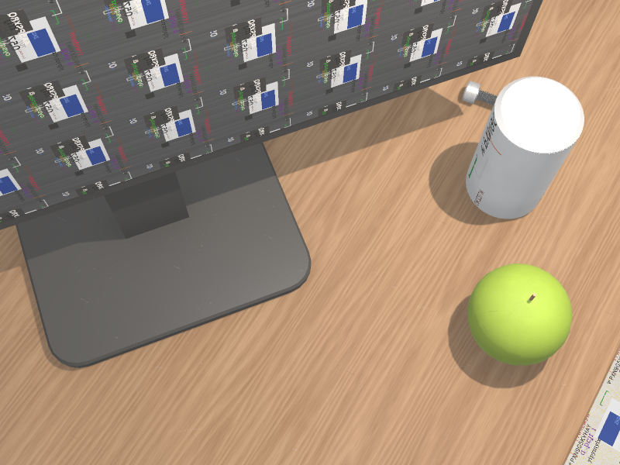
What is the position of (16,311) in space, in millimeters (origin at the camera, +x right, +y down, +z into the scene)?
(-237, 64, 653)

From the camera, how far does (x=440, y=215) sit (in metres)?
0.69

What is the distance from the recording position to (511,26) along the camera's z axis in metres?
0.58

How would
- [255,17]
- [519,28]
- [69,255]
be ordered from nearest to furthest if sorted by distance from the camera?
1. [255,17]
2. [519,28]
3. [69,255]

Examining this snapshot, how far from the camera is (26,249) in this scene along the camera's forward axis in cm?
66.4

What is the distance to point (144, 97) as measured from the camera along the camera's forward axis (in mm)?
491

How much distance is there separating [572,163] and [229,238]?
30.8 cm

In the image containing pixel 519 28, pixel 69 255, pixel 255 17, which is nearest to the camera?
pixel 255 17

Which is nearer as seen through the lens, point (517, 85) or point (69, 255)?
point (517, 85)

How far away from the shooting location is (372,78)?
1.876 feet

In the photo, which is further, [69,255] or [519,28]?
[69,255]

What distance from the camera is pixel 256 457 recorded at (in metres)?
0.61

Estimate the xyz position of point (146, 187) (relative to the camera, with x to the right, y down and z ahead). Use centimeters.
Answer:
(-12.3, -3.4, 60.7)

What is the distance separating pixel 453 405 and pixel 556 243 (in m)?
0.17

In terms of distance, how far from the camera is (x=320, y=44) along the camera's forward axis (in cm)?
51.1

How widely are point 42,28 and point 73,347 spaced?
0.983 feet

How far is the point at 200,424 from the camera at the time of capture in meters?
0.62

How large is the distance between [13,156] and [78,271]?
0.18 metres

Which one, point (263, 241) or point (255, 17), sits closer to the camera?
point (255, 17)

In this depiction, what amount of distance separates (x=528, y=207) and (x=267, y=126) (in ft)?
0.78

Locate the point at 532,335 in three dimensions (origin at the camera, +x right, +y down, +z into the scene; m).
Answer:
(0.160, 0.075, 0.582)

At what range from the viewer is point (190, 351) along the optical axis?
64.1 centimetres

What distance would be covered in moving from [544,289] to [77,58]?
361mm
